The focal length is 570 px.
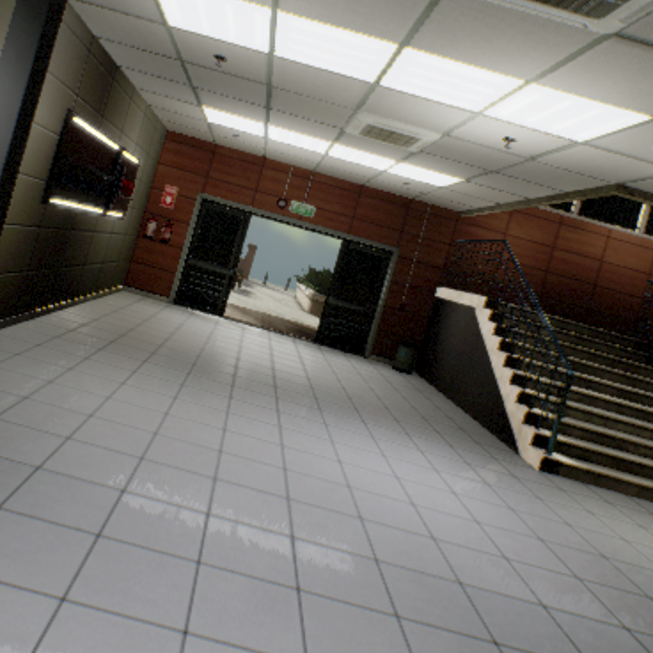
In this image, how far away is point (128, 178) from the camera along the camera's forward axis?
8.59 meters

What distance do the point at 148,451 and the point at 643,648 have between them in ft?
10.1

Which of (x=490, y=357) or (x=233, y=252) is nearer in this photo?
(x=490, y=357)

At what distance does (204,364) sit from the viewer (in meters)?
6.89

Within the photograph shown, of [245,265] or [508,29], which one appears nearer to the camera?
[508,29]

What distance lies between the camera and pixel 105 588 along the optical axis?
247 centimetres

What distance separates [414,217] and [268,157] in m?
3.13

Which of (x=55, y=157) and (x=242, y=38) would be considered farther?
(x=55, y=157)

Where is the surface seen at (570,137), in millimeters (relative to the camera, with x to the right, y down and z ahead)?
(2220, -1769, 5297)

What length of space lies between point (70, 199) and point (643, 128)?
581 cm

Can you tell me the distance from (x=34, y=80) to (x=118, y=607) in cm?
433

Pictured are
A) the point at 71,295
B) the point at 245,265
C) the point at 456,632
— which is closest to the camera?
the point at 456,632

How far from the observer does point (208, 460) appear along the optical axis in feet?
13.5

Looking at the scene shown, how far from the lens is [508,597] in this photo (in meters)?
3.65

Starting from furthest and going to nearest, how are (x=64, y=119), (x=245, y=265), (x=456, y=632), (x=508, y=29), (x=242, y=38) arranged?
(x=245, y=265), (x=64, y=119), (x=242, y=38), (x=508, y=29), (x=456, y=632)

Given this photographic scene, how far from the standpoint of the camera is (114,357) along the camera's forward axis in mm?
5949

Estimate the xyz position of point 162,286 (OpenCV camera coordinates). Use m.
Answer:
(-3.27, -0.82, 10.93)

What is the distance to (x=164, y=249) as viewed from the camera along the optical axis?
10.8m

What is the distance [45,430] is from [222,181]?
791cm

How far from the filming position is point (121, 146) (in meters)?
7.67

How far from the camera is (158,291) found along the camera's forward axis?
35.9 feet

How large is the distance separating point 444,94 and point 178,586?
14.1 ft

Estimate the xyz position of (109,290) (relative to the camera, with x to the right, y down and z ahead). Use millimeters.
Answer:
(-3871, -667, 9704)
